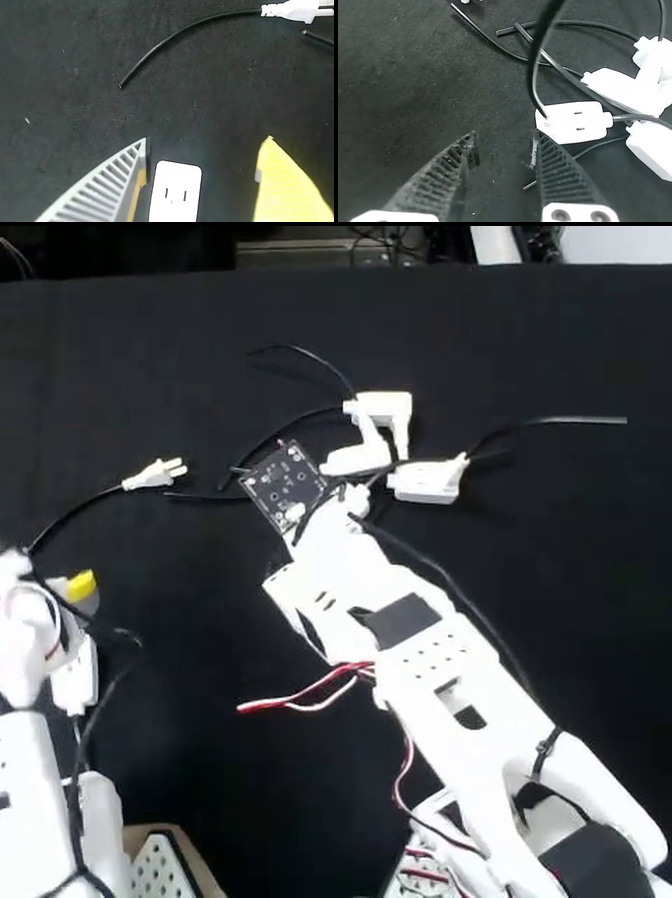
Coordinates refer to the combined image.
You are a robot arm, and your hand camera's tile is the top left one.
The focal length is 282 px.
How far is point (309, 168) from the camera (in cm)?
19.9
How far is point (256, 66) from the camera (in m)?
0.213
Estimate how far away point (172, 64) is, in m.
0.213
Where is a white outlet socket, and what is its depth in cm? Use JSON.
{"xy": [175, 203], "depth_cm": 17.4}
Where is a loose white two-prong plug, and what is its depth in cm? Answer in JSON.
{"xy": [299, 8], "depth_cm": 21.0}
